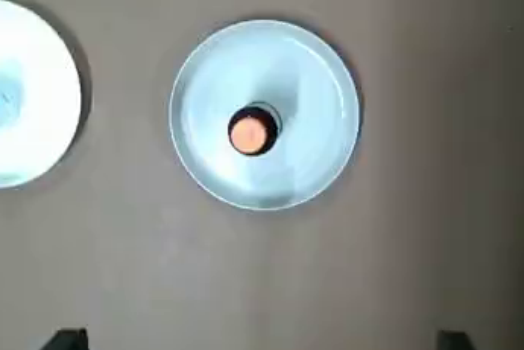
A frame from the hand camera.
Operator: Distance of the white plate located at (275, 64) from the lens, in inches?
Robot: 22.8
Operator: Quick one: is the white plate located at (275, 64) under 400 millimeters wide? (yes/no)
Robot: Yes.
